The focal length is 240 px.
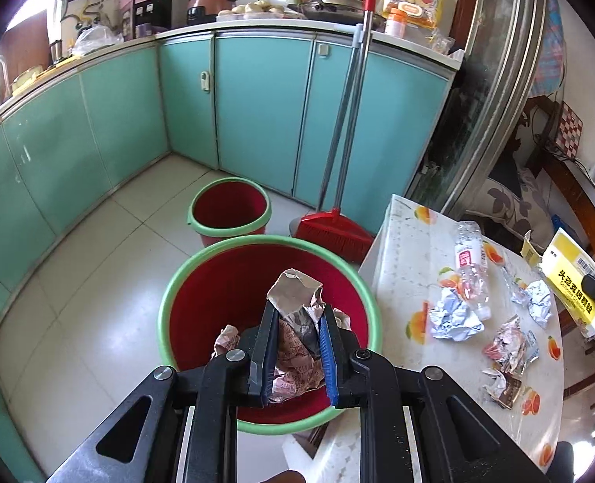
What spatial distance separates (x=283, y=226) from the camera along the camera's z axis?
3.246 ft

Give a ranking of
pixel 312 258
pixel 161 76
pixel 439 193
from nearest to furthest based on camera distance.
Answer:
1. pixel 312 258
2. pixel 439 193
3. pixel 161 76

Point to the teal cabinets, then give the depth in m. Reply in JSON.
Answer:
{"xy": [262, 114], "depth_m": 0.830}

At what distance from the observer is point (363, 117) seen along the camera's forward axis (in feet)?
2.204

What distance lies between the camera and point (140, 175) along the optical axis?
113.2 centimetres

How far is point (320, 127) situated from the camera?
0.769 m

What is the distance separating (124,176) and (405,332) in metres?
1.419

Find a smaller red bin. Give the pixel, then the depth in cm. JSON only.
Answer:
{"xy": [229, 211], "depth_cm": 82.7}

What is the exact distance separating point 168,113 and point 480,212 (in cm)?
148.8

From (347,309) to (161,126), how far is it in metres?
1.382

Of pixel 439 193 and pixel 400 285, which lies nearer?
pixel 400 285

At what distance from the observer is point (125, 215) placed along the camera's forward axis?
931 millimetres

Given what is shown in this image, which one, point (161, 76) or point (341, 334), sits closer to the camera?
point (341, 334)

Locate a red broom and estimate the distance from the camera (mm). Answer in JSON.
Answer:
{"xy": [333, 231], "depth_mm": 797}

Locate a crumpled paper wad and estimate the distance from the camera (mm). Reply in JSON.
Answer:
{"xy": [298, 336], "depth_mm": 103}

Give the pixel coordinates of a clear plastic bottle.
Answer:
(471, 270)

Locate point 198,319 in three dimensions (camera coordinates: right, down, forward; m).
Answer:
(-0.137, 0.108, 0.300)

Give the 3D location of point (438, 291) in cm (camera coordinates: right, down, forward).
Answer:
(22.4, 7.8, 32.9)

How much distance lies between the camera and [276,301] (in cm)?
11.0

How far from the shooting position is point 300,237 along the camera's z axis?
83.1 centimetres

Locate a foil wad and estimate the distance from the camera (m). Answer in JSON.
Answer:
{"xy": [454, 320], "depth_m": 0.253}

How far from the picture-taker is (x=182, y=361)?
21.6cm

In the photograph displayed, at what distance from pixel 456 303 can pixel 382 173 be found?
24.00 inches
